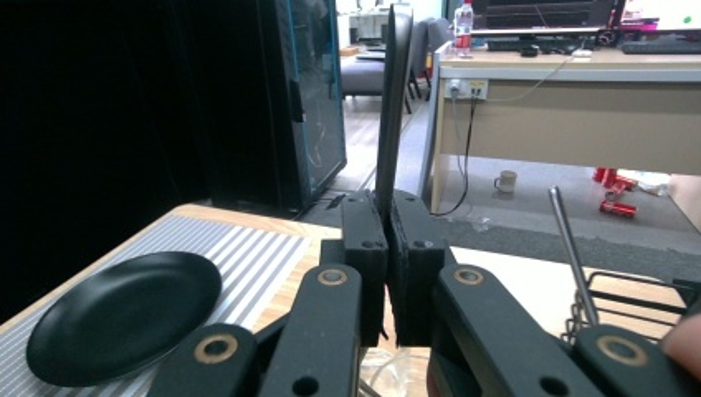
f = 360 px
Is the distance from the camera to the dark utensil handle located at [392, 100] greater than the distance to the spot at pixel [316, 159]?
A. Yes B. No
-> B.
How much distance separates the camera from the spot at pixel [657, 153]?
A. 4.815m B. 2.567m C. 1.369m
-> C.
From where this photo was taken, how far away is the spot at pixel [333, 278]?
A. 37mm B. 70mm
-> B.
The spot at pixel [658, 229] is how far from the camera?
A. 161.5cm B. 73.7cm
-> A.
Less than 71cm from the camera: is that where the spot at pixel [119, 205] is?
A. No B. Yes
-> A.
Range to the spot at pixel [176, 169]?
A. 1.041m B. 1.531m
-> B.
